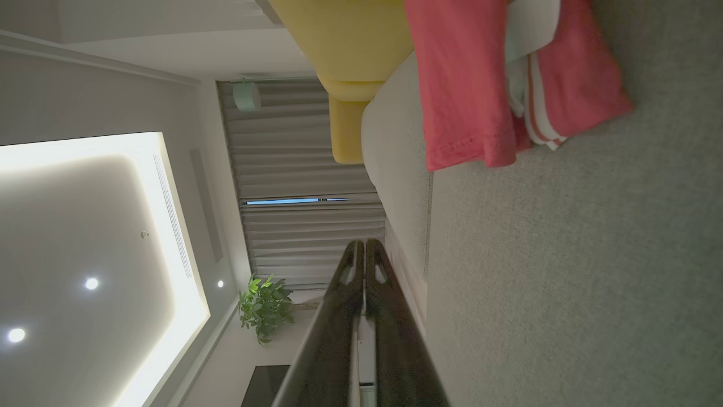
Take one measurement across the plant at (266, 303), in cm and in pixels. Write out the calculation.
Physical span: about 66.6 cm
Endpoints: (242, 324), (285, 288)
Apparent span = sqrt((285 - 242)^2 + (324 - 288)^2) = 56 px
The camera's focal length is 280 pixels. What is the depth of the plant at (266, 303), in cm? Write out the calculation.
Depth = focal length * physical span / apparent span = 280 * 66.6 / 56 = 333.0 cm
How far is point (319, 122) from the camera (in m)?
3.537
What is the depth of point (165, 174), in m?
2.747
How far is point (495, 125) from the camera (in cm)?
13.7
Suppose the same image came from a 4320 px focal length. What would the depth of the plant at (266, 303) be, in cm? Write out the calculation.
Depth = focal length * physical span / apparent span = 4320 * 66.6 / 56 = 5137.7 cm
